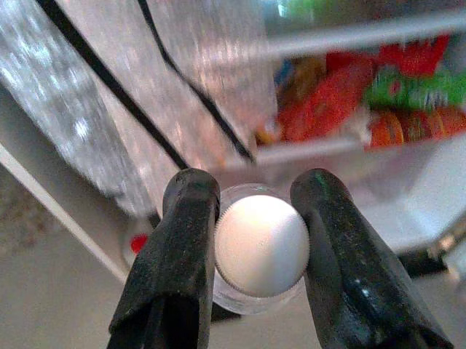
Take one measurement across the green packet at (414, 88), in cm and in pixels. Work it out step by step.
Actual size: about 5.7 cm
Endpoints: (414, 108), (415, 77)
Size in the image = sqrt((415 - 414)^2 + (108 - 77)^2) = 31 px
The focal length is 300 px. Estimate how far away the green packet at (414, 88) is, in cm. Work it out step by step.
Depth = focal length * actual size / size in the image = 300 * 5.7 / 31 = 55.2 cm
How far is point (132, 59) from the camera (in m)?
0.238
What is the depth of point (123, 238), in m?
0.630
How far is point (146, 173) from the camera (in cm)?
29.0
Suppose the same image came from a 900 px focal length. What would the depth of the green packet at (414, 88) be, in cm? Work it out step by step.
Depth = focal length * actual size / size in the image = 900 * 5.7 / 31 = 165.5 cm
